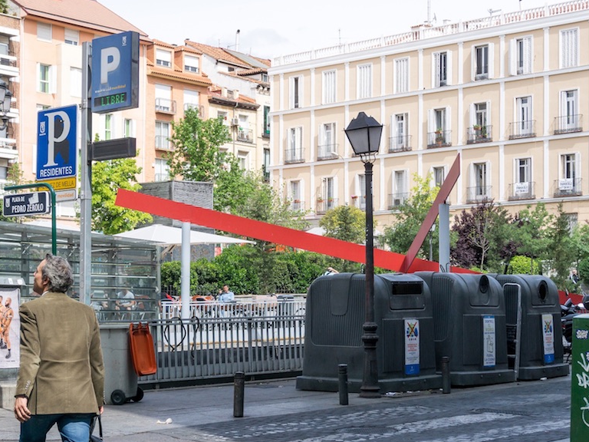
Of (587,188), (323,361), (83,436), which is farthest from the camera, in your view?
(587,188)

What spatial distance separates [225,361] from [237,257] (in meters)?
23.8

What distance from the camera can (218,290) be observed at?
1515 inches

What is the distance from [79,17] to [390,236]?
946 inches

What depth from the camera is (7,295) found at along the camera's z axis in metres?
13.7

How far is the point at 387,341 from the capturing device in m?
15.2

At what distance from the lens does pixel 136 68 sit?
531 inches

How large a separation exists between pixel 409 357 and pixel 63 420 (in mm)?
9366

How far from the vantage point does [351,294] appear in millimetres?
15258

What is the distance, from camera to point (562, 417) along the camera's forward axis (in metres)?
12.7

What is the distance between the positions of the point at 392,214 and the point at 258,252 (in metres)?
29.5

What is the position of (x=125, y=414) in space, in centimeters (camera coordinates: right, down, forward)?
(-202, 231, 1318)

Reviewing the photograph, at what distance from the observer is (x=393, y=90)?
2722 inches

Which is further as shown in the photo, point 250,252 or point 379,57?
point 379,57

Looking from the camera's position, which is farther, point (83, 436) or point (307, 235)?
point (307, 235)

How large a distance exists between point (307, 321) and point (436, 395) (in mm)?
2074

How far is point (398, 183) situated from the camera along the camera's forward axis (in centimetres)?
6936

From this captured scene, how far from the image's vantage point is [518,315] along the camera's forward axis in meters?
17.3

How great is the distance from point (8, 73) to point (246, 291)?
89.7 feet

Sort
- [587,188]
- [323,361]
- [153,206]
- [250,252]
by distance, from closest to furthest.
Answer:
[323,361], [153,206], [250,252], [587,188]

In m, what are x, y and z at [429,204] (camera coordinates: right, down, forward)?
(7.20, -0.88, 58.89)

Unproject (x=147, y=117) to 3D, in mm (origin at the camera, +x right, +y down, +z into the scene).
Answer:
(-9440, -6630, 70553)

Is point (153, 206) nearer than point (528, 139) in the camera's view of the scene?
Yes
